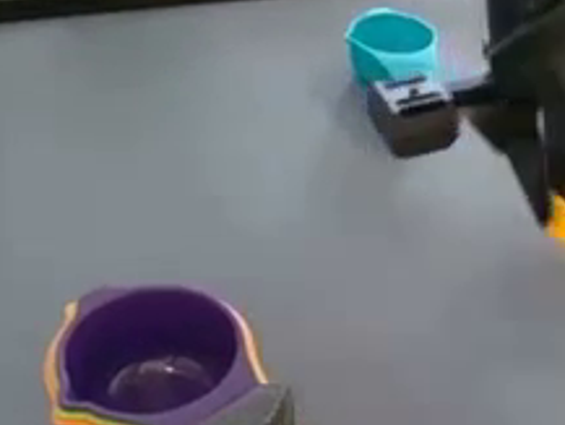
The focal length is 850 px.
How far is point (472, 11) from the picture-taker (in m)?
0.738

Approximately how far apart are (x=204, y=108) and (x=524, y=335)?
11.30 inches

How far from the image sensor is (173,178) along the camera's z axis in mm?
554

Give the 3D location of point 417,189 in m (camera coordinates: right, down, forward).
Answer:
(0.088, -0.015, 0.545)

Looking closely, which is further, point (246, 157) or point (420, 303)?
point (246, 157)

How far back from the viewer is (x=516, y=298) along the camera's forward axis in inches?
18.30

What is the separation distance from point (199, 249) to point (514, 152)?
18.8 cm

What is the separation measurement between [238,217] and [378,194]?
0.090m

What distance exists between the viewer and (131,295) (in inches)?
15.19

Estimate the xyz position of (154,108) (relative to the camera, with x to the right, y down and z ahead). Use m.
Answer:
(-0.085, -0.070, 0.619)

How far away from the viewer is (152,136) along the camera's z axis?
1.938 ft

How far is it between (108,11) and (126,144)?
0.627 ft

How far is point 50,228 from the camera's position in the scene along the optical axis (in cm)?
51.8

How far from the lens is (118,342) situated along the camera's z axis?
1.282ft

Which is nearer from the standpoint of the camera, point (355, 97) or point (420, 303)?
point (420, 303)

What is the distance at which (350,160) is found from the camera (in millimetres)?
568

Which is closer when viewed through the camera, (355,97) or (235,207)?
(235,207)

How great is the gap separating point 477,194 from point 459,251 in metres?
0.059

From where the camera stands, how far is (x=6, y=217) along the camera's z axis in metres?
0.525

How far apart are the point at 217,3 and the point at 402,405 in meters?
0.441

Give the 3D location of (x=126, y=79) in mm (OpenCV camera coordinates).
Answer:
(-108, -94, 647)
